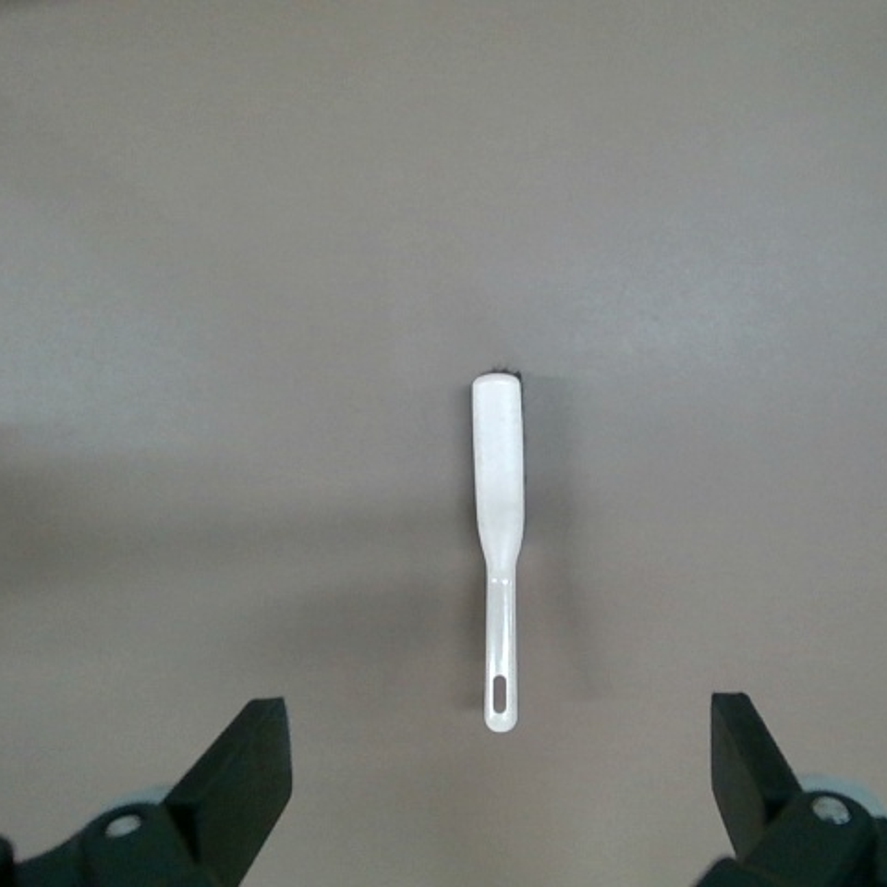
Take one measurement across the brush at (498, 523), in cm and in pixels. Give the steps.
Actual size ≈ 28.5 cm
Opposite edges: (498, 372), (498, 732)
Size in the image = 732 - 372 = 360 px
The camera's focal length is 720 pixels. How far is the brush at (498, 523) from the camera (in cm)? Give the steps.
Depth = focal length · actual size / size in the image = 720 · 28.5 / 360 = 57.0 cm
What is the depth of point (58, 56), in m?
0.594
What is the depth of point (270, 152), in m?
0.596
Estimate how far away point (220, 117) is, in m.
0.595
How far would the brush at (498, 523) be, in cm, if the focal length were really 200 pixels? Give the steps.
Depth = focal length · actual size / size in the image = 200 · 28.5 / 360 = 15.8 cm
